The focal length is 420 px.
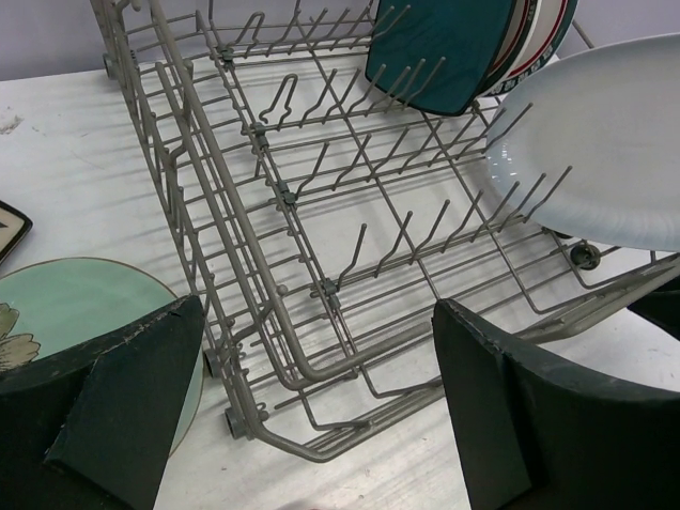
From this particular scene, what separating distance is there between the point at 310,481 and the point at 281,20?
509mm

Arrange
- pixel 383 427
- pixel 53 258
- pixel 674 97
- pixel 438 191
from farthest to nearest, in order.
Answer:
1. pixel 438 191
2. pixel 674 97
3. pixel 53 258
4. pixel 383 427

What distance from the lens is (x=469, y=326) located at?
0.111 meters

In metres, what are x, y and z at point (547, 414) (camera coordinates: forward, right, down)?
(0.070, 0.035, 0.027)

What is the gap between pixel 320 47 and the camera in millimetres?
538

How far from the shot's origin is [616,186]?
0.447 meters

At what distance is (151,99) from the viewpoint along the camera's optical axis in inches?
17.62

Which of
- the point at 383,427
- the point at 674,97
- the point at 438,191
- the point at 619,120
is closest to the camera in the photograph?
the point at 383,427

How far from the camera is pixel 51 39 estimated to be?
406 mm

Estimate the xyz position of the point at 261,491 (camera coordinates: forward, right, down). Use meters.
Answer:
(0.344, -0.066, 0.197)

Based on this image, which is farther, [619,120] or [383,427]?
[619,120]

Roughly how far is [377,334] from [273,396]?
0.123 meters

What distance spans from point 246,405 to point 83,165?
313 millimetres

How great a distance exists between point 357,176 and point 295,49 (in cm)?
18.7

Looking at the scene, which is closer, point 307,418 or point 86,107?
point 307,418

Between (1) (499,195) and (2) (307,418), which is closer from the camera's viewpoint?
(2) (307,418)

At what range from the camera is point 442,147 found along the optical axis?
0.528 m

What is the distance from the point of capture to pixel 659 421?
0.047m

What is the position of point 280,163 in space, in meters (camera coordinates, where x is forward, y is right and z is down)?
(0.465, -0.066, -0.102)

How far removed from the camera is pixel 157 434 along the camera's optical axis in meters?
0.112

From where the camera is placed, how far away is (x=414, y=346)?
0.441 meters

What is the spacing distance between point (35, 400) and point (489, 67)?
0.458 metres

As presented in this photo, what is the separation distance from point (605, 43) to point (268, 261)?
0.717 m
